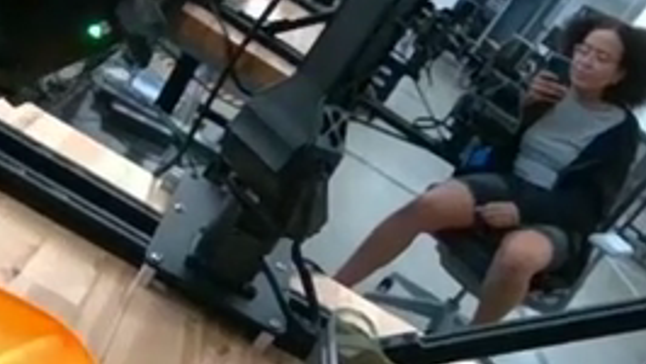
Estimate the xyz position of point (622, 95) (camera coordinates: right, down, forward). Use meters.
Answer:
(0.954, -0.266, 2.655)

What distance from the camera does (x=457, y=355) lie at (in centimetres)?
62.6

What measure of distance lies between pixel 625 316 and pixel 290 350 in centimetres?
26.3

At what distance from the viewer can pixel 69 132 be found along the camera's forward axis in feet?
2.409

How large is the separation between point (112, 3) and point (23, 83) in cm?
5.7

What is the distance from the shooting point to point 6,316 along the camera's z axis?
462mm

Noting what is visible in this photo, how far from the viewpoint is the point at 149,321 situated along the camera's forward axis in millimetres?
555

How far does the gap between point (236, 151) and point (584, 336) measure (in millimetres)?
309

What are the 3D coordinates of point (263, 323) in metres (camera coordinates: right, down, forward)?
(-0.047, 0.111, 0.602)

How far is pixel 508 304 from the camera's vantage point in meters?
2.504

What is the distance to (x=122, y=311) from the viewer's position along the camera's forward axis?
54.3cm

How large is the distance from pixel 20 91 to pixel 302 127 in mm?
205

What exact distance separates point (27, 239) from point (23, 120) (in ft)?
0.599

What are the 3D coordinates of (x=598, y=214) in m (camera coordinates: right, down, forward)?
(0.884, 0.114, 2.621)

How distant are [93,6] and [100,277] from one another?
256mm

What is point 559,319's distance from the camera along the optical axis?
2.060 ft

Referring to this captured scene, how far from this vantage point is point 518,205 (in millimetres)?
2626

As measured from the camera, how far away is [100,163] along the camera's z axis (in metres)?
0.708
